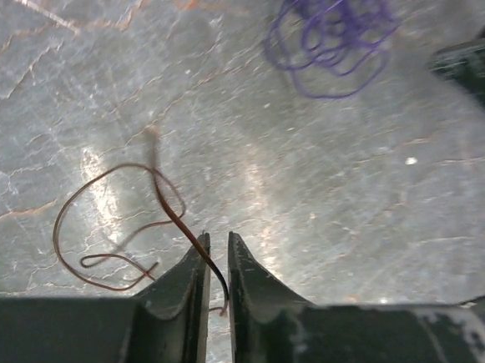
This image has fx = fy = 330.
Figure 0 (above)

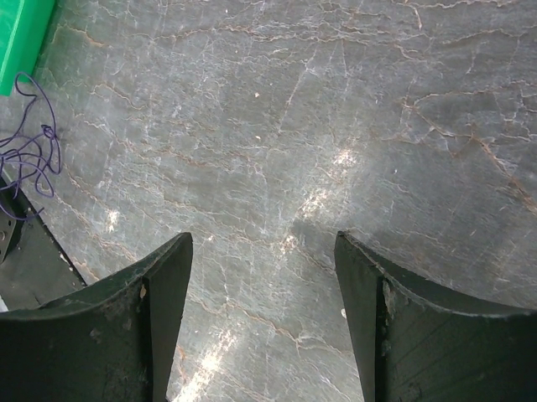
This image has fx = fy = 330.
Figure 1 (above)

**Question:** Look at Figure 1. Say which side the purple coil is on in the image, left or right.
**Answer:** left

